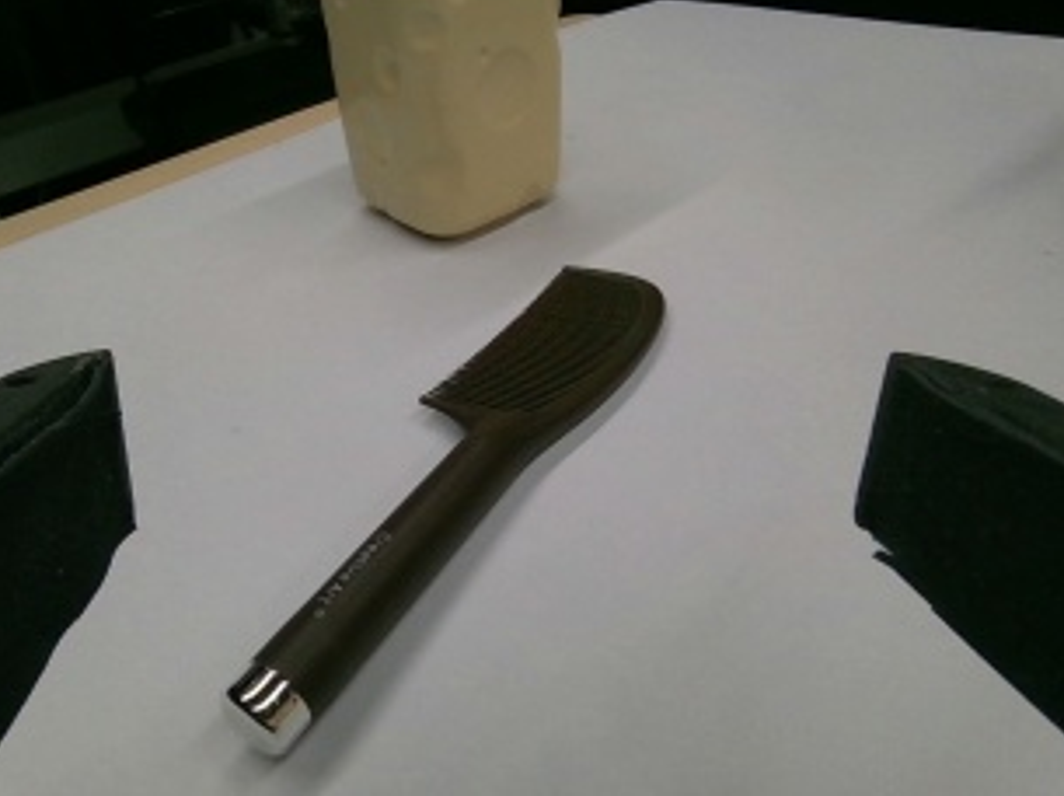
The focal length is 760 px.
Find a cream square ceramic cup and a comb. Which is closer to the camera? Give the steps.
Cream square ceramic cup: at (441, 22), depth: about 28.0 cm
Comb: at (538, 378), depth: about 24.7 cm
Comparison: 24.7 < 28.0
Closer: comb
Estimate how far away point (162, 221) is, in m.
0.397
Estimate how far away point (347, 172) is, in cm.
42.5
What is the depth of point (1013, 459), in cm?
7.2
